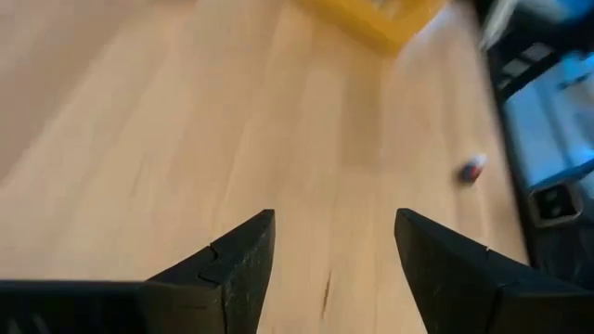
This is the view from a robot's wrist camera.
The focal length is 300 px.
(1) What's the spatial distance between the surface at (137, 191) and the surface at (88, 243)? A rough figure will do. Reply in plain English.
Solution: That's roughly 5 cm.
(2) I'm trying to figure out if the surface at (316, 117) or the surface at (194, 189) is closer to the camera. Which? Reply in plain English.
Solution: The surface at (194, 189), it seems.
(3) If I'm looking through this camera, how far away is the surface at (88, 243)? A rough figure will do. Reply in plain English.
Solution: About 20 cm from the camera.
